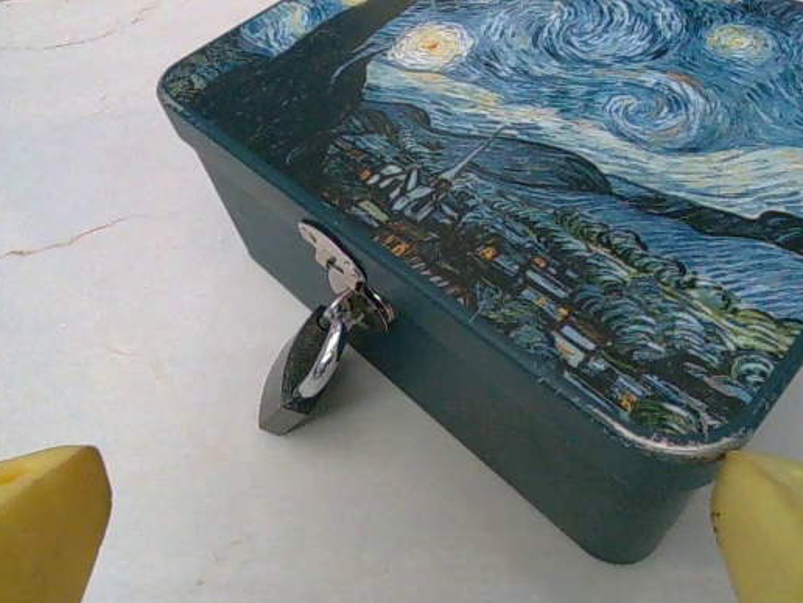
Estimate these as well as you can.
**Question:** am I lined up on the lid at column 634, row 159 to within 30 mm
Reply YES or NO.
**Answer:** NO

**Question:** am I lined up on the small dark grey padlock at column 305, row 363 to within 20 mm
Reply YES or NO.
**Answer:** NO

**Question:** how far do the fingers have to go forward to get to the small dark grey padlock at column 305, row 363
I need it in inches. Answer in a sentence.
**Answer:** The small dark grey padlock at column 305, row 363 lies ahead of the gripper tips, along the gripper axis, by 2.3 in.

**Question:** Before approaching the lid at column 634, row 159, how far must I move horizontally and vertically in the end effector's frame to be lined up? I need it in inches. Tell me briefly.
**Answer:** The gripper should go 1.8 in right and 1.4 in up.

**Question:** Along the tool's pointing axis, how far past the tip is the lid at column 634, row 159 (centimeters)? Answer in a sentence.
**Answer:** Depth-wise, along the approach, the lid at column 634, row 159 lies in front of the fingers by 5.5 cm.

